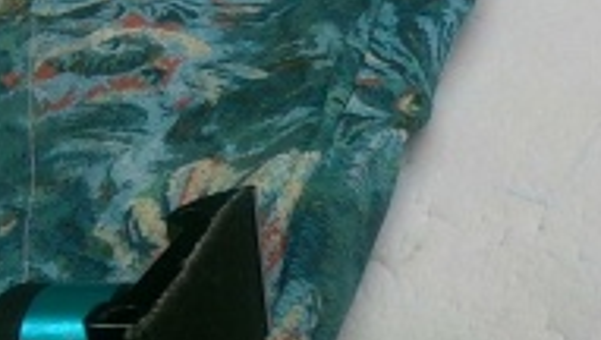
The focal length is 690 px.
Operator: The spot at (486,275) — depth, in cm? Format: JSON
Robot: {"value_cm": 14.8}
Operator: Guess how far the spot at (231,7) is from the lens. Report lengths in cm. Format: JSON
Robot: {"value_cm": 26.0}
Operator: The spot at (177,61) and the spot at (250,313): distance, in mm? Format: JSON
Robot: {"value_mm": 150}
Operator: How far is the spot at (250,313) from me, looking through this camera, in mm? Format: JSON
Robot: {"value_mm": 96}
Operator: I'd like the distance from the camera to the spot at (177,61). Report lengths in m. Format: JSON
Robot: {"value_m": 0.233}
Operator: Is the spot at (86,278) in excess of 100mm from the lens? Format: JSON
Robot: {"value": true}
